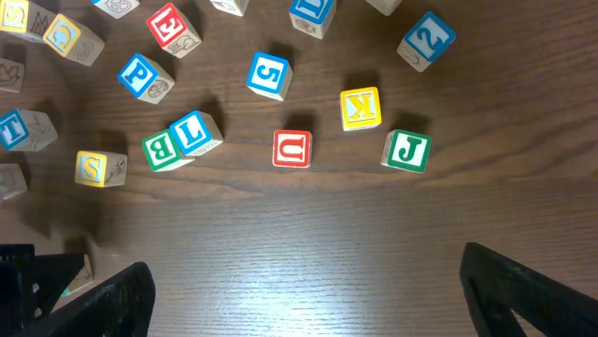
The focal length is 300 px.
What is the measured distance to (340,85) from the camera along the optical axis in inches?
10.84

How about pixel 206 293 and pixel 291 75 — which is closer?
pixel 291 75

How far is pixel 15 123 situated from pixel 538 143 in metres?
0.474

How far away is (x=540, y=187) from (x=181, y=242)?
330 mm

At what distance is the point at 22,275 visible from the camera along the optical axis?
223mm

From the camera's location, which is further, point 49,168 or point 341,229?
point 49,168

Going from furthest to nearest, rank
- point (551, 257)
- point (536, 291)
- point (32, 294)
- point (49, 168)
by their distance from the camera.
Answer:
point (49, 168)
point (551, 257)
point (32, 294)
point (536, 291)

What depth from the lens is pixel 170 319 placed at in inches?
11.94

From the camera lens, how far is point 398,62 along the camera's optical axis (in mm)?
269

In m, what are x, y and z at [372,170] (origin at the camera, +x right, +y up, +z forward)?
(0.069, -0.003, 0.274)

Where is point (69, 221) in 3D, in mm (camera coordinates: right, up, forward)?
(-237, -57, 314)

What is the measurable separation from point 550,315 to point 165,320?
329mm

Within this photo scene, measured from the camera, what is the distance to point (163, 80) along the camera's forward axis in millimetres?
276

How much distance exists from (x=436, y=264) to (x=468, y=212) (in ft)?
0.178

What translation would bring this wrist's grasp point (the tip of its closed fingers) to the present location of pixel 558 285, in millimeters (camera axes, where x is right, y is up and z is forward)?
(57, 9, -29)

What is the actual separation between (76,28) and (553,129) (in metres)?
0.430

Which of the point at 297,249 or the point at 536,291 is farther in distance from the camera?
the point at 297,249

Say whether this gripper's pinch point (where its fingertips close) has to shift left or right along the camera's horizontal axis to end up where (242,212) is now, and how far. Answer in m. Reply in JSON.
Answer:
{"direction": "left", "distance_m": 0.051}

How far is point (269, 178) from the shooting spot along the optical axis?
0.939 feet

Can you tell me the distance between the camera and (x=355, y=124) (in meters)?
0.245

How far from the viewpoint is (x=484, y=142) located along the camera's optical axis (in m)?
0.262

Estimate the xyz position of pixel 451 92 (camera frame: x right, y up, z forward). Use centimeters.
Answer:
(13.6, 6.5, 26.4)

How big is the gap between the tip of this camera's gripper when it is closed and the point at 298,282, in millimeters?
204

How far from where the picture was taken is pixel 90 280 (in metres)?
0.310

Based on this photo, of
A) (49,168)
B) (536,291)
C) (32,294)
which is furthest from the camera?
(49,168)

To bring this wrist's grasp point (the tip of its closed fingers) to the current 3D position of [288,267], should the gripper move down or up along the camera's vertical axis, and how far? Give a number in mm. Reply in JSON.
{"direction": "down", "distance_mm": 60}

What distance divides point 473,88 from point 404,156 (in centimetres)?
9.3
